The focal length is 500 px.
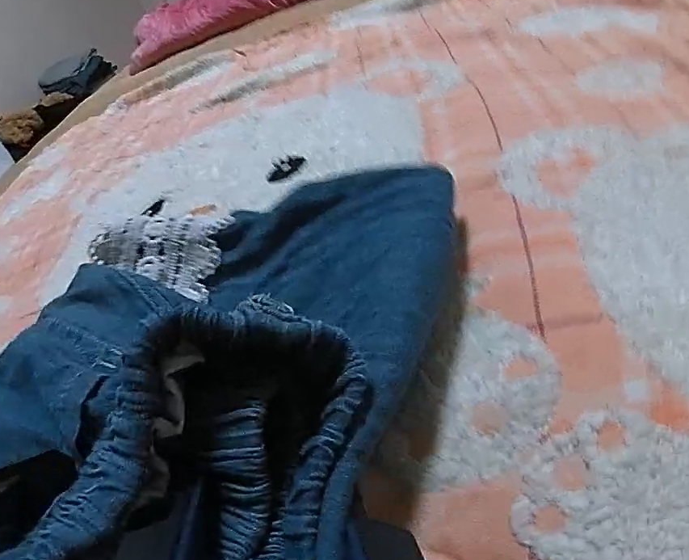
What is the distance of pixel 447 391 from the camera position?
146 millimetres

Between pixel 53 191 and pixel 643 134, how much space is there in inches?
22.76

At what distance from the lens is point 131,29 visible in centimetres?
283.8

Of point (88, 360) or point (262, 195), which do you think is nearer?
point (88, 360)

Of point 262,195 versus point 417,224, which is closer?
point 417,224

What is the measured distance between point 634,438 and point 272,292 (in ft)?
0.435

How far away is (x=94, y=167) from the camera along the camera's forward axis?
0.510 meters

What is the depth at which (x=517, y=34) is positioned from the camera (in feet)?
1.212

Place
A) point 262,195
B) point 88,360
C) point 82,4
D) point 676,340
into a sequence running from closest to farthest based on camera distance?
1. point 676,340
2. point 88,360
3. point 262,195
4. point 82,4

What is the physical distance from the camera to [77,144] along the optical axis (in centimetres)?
66.0

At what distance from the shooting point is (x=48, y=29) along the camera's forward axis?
2172mm

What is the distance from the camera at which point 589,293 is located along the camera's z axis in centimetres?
15.4

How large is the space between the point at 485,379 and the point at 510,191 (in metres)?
0.103

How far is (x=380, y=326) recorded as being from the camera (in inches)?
5.73

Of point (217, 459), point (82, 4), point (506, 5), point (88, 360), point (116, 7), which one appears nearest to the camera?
point (217, 459)

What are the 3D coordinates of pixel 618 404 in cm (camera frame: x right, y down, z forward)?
(7.8, 3.1, 12.0)

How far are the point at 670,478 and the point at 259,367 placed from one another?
110 mm

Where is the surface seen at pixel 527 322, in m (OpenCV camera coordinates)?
(0.060, 0.012, 0.154)

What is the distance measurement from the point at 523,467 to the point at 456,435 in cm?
2.2

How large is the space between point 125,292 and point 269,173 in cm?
15.9

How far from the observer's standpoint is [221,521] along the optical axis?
0.098 m

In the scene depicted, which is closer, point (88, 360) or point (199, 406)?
point (199, 406)

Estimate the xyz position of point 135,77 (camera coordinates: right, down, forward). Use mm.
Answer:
(-487, -521, 1075)
